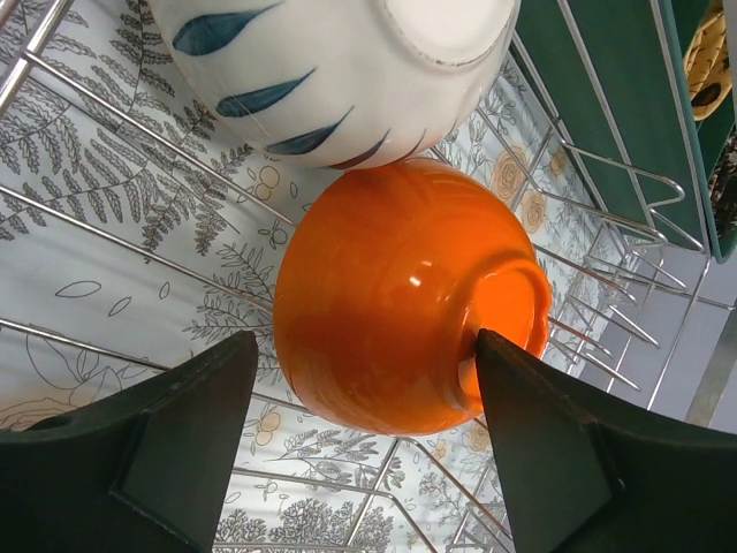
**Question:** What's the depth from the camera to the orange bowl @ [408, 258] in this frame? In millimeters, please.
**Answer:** 134

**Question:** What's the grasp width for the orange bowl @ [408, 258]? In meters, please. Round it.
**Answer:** 0.10

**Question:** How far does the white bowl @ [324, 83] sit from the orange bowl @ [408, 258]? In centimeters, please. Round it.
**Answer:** 5

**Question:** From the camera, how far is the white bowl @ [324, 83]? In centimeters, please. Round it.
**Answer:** 10

